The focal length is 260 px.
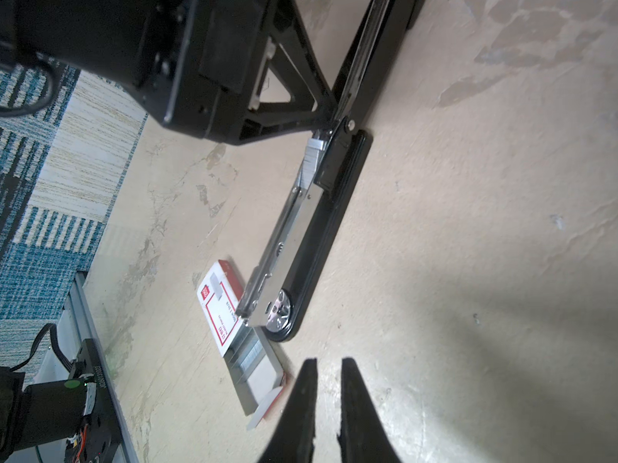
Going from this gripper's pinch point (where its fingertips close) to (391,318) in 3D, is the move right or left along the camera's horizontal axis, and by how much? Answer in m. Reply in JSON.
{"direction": "right", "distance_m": 0.040}

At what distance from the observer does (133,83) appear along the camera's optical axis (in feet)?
0.312

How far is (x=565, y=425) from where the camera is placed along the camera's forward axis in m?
0.093

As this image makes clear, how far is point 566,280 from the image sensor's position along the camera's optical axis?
3.94 inches

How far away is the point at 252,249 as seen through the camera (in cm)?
23.5

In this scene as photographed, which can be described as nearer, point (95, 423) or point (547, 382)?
point (547, 382)

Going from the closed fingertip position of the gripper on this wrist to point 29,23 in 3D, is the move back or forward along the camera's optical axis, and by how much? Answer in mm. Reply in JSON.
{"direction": "back", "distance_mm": 20}

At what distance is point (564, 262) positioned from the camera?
101 millimetres

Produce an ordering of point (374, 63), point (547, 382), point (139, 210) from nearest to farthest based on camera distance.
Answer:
point (547, 382) < point (374, 63) < point (139, 210)

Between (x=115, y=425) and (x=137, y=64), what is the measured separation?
0.382 metres

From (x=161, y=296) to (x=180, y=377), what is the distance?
0.098m

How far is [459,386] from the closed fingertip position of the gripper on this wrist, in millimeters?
70

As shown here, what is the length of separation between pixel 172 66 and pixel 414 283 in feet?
0.454

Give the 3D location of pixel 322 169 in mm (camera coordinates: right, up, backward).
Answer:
(9, 37, -167)

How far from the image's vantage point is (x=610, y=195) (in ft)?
0.316

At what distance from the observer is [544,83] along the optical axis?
0.119m

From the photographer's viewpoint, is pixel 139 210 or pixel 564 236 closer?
pixel 564 236

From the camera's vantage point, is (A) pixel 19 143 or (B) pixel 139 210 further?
(A) pixel 19 143

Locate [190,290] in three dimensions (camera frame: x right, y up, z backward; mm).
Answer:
(-123, -58, -286)

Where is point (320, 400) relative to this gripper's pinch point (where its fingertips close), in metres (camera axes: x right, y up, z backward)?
(0.001, -0.048, -0.067)

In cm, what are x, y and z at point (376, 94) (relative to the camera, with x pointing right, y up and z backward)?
(4.7, 8.9, -17.6)

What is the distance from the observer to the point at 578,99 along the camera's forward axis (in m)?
0.109

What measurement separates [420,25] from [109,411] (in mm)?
484

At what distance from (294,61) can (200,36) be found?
0.182ft

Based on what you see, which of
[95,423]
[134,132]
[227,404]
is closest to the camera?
[227,404]

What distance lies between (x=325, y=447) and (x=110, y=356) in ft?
1.189

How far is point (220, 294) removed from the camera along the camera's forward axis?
0.230 m
